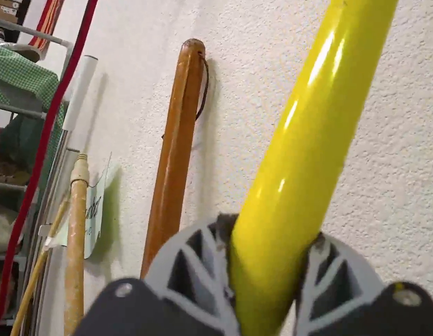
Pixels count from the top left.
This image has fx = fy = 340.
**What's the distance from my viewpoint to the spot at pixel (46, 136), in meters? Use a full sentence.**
In camera coordinates, the spot at pixel (46, 136) has a depth of 0.432 meters.

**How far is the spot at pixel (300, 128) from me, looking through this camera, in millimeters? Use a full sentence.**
The spot at pixel (300, 128) is at a depth of 107 millimeters.

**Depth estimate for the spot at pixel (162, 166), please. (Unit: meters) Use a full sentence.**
The spot at pixel (162, 166) appears at a camera distance of 0.359 meters.

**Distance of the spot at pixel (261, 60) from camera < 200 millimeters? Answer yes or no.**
No.

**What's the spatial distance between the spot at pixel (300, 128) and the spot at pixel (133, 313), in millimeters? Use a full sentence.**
The segment joining the spot at pixel (300, 128) and the spot at pixel (133, 313) has a length of 70 millimeters.

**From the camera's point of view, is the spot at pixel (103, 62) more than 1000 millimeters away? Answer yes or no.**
No.

